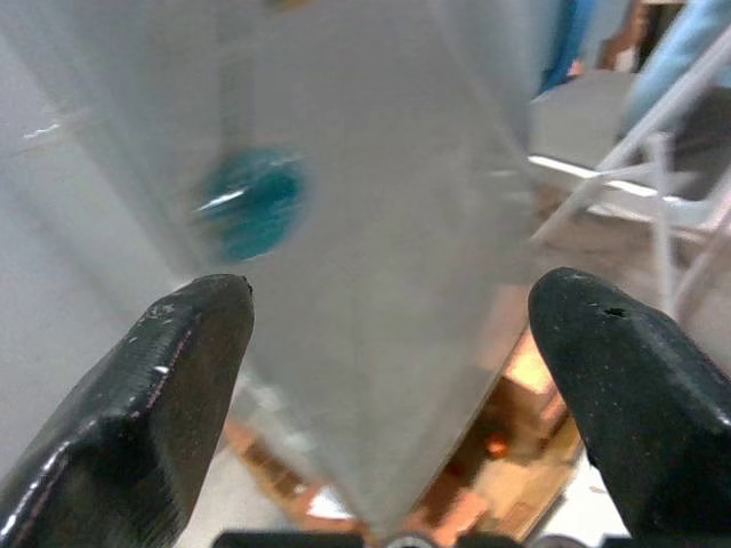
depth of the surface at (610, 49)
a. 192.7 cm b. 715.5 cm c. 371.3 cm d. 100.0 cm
d.
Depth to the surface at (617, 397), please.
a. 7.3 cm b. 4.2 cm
a.
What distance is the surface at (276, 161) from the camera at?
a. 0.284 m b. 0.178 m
a.
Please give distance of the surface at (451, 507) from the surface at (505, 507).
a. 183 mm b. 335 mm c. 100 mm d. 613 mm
c.
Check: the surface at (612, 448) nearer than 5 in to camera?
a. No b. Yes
b.
